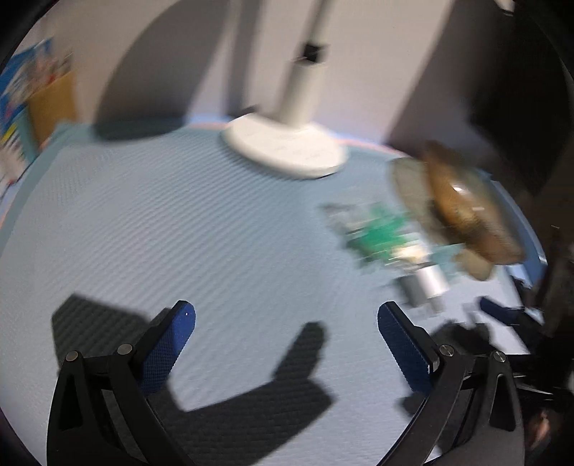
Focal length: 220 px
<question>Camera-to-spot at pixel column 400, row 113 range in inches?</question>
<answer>13.5</answer>
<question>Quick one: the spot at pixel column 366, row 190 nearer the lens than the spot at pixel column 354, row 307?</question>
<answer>no</answer>
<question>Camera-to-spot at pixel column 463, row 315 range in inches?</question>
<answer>6.9</answer>
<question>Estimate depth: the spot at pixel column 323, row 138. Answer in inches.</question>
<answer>11.1</answer>
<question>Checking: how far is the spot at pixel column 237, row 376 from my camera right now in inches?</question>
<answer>4.3</answer>
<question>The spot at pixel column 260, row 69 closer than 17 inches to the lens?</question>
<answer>yes</answer>
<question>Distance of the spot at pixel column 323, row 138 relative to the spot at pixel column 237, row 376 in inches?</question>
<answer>11.5</answer>
